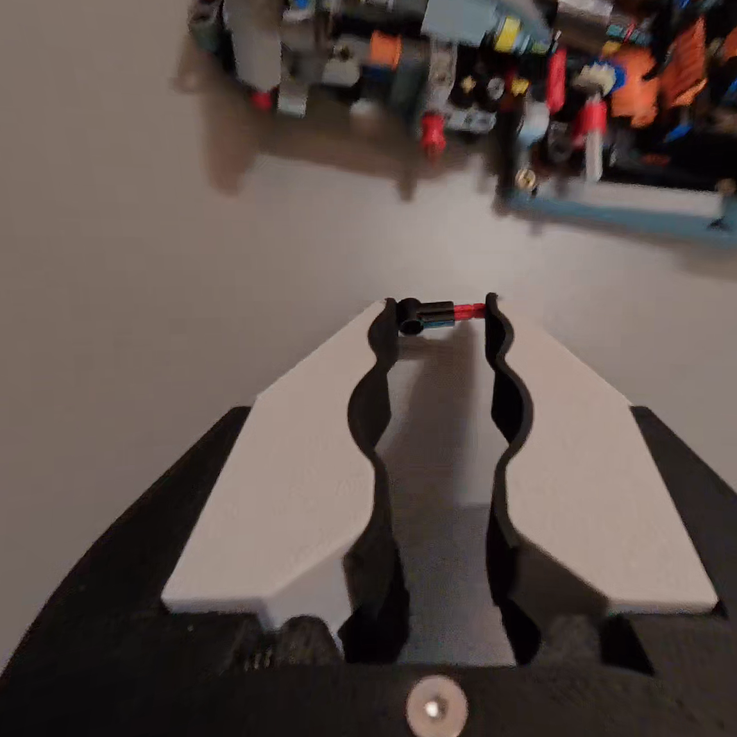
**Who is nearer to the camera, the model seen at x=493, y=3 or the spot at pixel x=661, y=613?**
The spot at pixel x=661, y=613

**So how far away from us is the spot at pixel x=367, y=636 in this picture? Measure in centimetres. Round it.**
15 cm

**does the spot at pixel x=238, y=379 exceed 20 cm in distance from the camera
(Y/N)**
N

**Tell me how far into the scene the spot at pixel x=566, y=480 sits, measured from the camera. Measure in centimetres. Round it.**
8 cm

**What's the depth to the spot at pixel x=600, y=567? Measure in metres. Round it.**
0.06 m

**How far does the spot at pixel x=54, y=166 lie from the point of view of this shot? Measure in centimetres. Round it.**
15 cm

